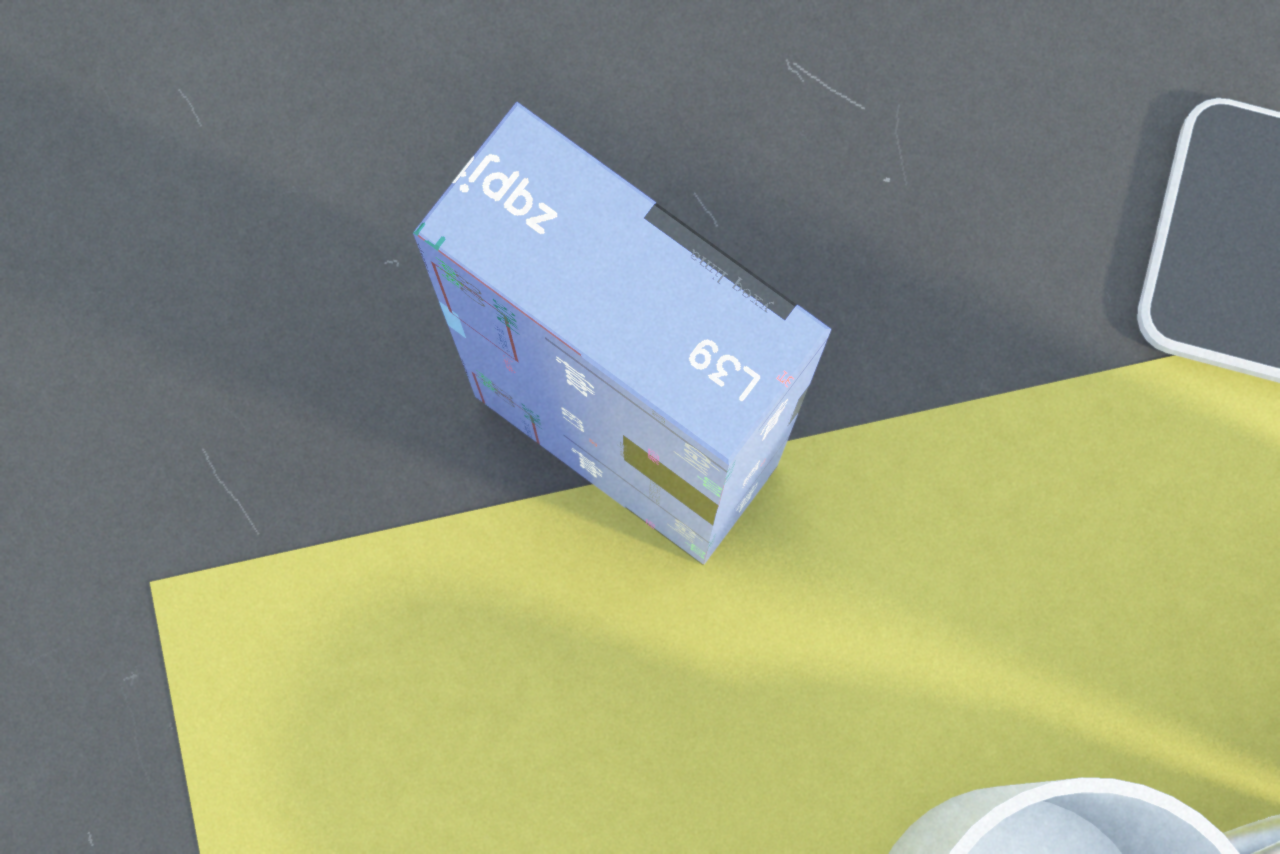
Is the box at pixel (617, 332) at less than 30 cm from the camera?
Answer: no
From the camera, how far is point (1226, 281)? Roughly is fine. Answer in a sentence.
Answer: It's about 61 cm away.
What's the depth to point (617, 383)? Roughly is fine. Answer in a sentence.
Answer: It's about 44 cm away.
